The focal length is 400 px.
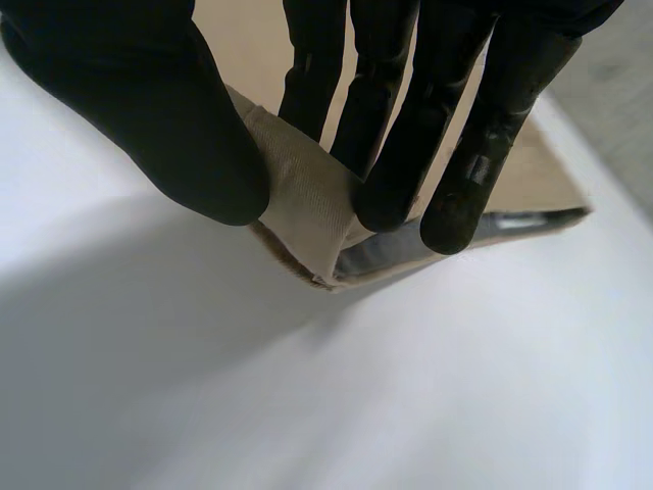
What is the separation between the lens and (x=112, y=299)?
5.89 inches

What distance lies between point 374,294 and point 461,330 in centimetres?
6.1

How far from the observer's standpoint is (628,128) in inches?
21.11

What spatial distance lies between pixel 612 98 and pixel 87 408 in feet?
2.187

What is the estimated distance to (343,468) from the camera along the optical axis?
161mm

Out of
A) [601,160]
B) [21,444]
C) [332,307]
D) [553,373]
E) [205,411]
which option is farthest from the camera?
[601,160]

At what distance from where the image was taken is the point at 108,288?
0.494 ft

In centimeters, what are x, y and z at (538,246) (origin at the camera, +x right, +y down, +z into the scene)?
(18.2, 0.4, 33.9)

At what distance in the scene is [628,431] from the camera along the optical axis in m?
0.278

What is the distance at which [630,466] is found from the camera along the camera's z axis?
0.861 ft

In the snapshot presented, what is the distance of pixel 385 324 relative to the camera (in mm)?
209

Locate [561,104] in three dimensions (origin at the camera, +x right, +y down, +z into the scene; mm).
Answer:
(345, -198, 576)

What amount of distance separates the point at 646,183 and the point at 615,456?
44.0 cm

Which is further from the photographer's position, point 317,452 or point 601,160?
point 601,160

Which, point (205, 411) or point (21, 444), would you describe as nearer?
point (21, 444)

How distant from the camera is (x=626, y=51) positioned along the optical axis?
51.0 cm

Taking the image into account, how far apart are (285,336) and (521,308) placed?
184 millimetres

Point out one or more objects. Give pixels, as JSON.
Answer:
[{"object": "cloth", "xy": [306, 193]}]
